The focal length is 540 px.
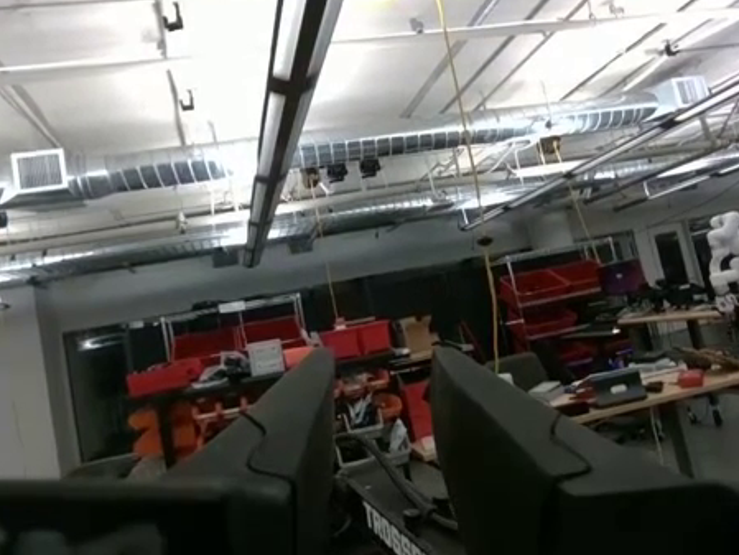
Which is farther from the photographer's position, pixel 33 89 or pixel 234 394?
pixel 33 89

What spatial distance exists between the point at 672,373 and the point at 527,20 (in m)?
2.35

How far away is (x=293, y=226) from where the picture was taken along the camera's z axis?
16.611 ft

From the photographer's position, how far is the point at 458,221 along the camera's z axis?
546.9cm

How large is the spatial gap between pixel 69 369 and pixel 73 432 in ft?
1.90

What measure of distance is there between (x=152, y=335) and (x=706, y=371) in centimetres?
409.5

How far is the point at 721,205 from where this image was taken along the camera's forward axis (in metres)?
5.62

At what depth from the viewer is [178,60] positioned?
2.93m

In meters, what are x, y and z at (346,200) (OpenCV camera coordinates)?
(-0.228, -0.735, 5.056)

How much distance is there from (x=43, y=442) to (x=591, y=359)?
490.9cm

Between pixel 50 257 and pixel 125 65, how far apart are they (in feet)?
8.29

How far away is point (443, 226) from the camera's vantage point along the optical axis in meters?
5.44

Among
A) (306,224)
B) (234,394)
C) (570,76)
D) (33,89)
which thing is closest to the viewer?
(234,394)

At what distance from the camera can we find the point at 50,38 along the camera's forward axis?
2678 mm

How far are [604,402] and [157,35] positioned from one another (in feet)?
9.69

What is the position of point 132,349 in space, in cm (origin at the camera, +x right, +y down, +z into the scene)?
(-212.5, 64.9, 459.4)

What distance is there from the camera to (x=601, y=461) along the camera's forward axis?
0.06m

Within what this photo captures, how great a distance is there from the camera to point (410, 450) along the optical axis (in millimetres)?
2250

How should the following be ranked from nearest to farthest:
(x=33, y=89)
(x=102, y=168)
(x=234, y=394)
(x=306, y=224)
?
(x=234, y=394), (x=33, y=89), (x=102, y=168), (x=306, y=224)

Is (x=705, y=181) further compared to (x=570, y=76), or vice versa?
(x=705, y=181)

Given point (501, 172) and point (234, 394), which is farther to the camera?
point (501, 172)

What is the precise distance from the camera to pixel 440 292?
5.29 metres

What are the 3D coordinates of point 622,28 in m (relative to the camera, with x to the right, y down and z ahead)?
(1.794, -1.769, 3.899)
